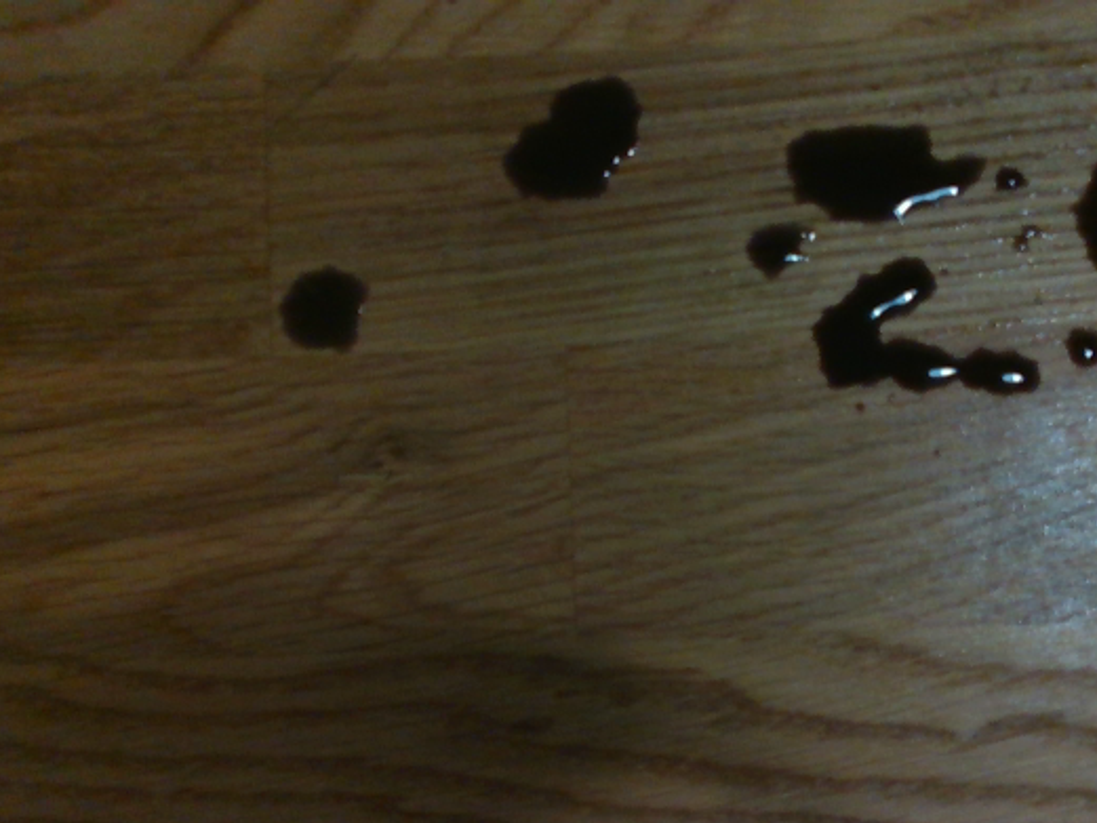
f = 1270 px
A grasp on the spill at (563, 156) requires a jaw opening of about 1.6 cm.
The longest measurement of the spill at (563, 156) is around 2.7 cm.
